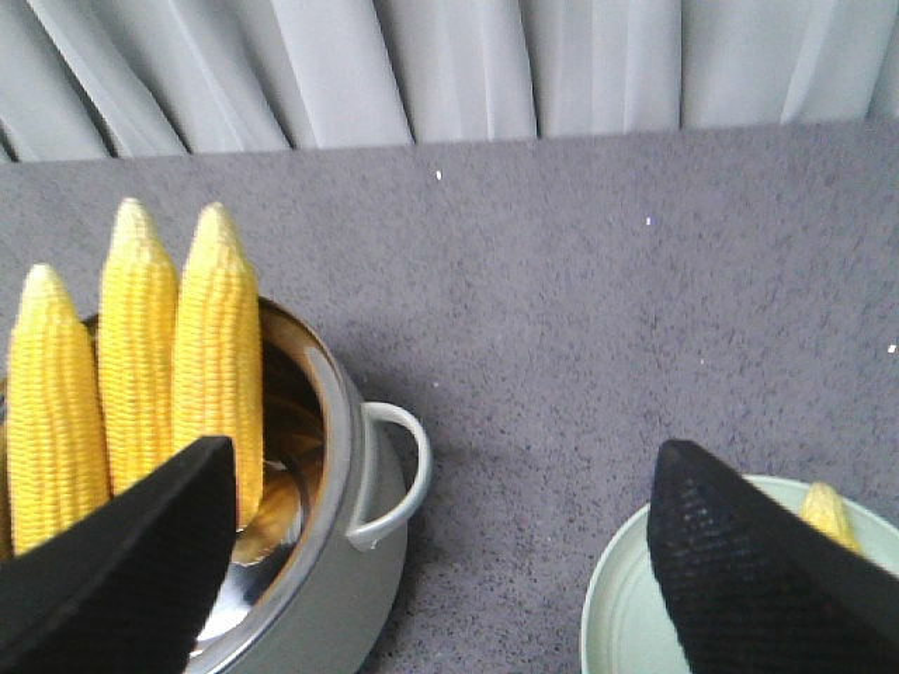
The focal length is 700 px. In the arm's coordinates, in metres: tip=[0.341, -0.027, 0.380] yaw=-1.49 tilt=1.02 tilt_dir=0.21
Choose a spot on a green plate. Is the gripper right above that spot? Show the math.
Green plate: at (628, 638)
Going straight down, the gripper lands: below the picture
Gap right in the picture ≈ 0.041 m
Gap up in the picture ≈ 0.040 m
Picture right, in the arm's axes = (cos(yaw), sin(yaw)) = (cos(-1.49), sin(-1.49)) = (0.081, -0.997)
Picture up, in the arm's axes = (-sin(yaw), cos(yaw)) = (0.997, 0.081)
Move = gap right × picture right + gap up × picture up = 0.041 × (0.081, -0.997) + 0.040 × (0.997, 0.081) = (0.043, -0.038) m
New position = tip + move = (0.341, -0.027) + (0.043, -0.038) = (0.384, -0.065) m
Distance to move = √(0.043² + (-0.038)²) = 0.057 m
Lined up (within 0.02 m)? 0.057 ≥ 0.02, so no
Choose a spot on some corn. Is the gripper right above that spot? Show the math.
Corn: at (217, 375)
Going straight down, the gripper lands: below the picture
Gap right in the picture ≈ -0.159 m
Gap up in the picture ≈ 0.148 m
Picture right, in the arm's axes = (cos(yaw), sin(yaw)) = (cos(-1.49), sin(-1.49)) = (0.081, -0.997)
Picture up, in the arm's axes = (-sin(yaw), cos(yaw)) = (0.997, 0.081)
Move = gap right × picture right + gap up × picture up = -0.159 × (0.081, -0.997) + 0.148 × (0.997, 0.081) = (0.135, 0.171) m
New position = tip + move = (0.341, -0.027) + (0.135, 0.171) = (0.476, 0.144) m
Distance to move = √(0.135² + 0.171²) = 0.218 m
Lined up (within 0.02 m)? 0.218 ≥ 0.02, so no
